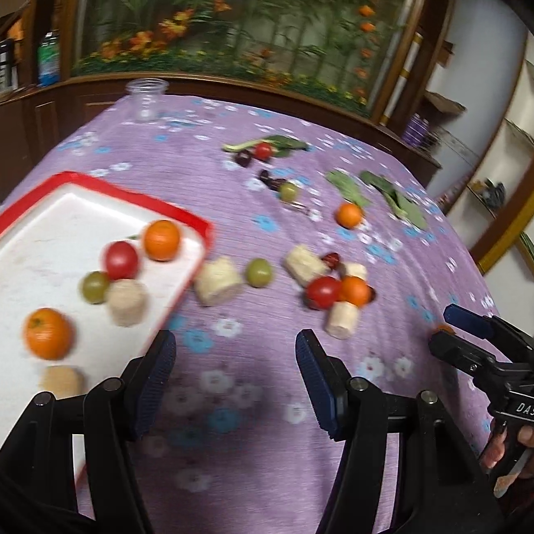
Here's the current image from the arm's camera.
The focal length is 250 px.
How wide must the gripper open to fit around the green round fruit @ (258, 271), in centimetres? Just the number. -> 2.4
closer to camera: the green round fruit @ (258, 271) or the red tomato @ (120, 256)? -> red tomato
